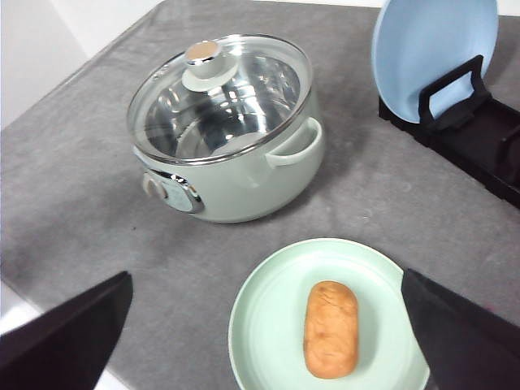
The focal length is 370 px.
Q1. The plate or the steamer, farther from camera?
A1. The steamer

Q2. Please check if the steamer's width goes beyond 20in.
A2. No

Q3. Estimate how far from the lens the potato is. Use inches.
A3. 13.2in

